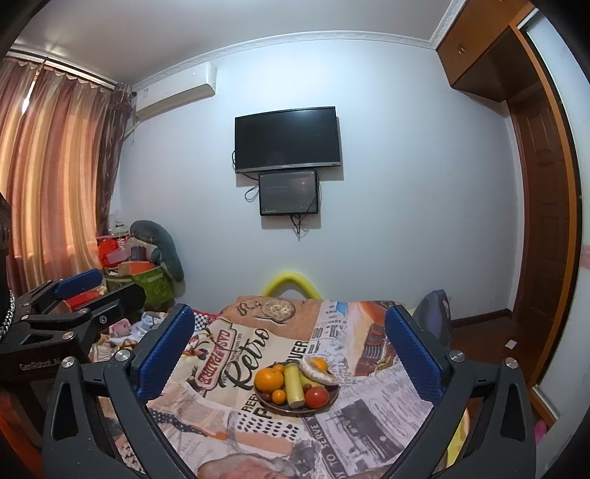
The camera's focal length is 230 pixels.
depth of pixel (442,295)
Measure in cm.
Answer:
Estimated at 129.0 centimetres.
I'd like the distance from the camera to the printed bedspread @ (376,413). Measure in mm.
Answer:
Estimated at 350 millimetres.
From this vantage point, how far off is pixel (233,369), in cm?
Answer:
Roughly 52.4 centimetres from the viewpoint.
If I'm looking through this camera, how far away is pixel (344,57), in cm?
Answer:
It's about 131.3 centimetres away.
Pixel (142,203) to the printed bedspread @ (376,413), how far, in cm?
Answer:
My estimate is 216.9 centimetres.
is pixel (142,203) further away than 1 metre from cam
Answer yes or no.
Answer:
Yes.
